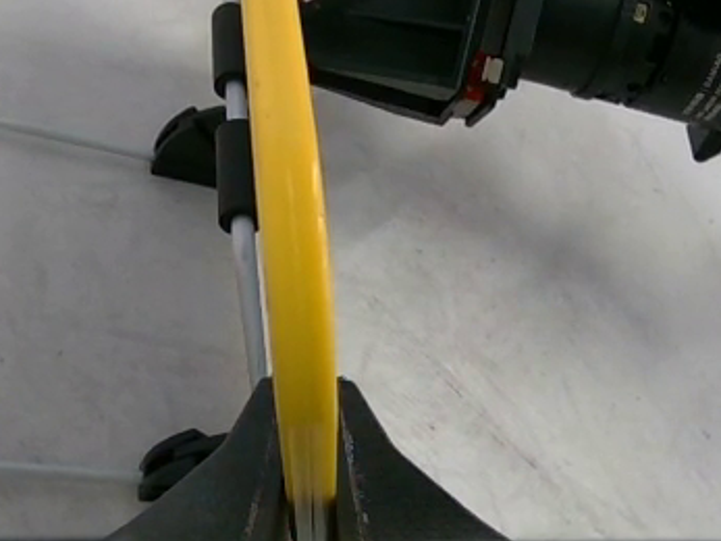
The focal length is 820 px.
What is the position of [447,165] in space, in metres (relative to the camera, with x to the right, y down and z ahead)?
(0.047, -0.057, 0.454)

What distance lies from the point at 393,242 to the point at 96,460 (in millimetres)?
184

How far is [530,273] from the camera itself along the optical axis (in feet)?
1.400

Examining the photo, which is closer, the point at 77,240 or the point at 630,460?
the point at 77,240

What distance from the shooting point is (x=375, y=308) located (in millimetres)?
360

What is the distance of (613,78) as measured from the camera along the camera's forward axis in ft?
1.116

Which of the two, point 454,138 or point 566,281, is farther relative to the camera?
point 454,138

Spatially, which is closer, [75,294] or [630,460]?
[75,294]

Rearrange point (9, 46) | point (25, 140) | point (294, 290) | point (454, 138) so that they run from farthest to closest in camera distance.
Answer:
point (454, 138), point (9, 46), point (25, 140), point (294, 290)

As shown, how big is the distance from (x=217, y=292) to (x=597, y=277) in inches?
8.93

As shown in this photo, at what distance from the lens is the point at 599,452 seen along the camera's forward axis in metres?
0.369

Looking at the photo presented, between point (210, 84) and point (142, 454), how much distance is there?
20.4cm

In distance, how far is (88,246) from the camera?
1.013 feet

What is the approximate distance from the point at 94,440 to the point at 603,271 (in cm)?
30.1

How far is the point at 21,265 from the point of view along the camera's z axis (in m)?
0.291

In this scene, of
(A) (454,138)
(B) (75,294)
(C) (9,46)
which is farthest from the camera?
(A) (454,138)

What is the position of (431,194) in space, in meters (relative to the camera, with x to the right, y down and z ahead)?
(0.036, -0.039, 0.430)

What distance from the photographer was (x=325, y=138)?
0.419 meters

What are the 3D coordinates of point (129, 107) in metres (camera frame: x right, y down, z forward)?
(-0.104, -0.073, 0.367)

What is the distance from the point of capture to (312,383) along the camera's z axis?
7.9 cm

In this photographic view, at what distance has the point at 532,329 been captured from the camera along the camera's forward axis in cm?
40.0

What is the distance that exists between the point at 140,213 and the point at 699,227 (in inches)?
14.67

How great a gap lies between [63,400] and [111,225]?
0.268 ft
